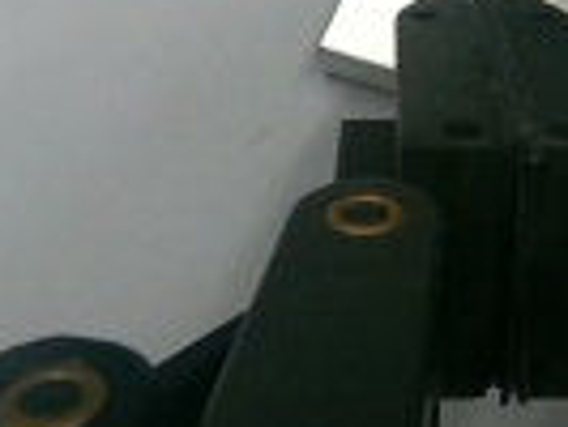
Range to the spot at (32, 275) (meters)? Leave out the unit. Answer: 0.115
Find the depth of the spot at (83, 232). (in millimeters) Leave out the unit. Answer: 115
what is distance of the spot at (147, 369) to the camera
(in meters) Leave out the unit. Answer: 0.069
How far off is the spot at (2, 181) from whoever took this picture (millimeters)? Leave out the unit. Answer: 119
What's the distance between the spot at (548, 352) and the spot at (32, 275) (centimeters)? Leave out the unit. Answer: 6.2
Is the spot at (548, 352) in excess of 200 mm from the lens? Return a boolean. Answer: false
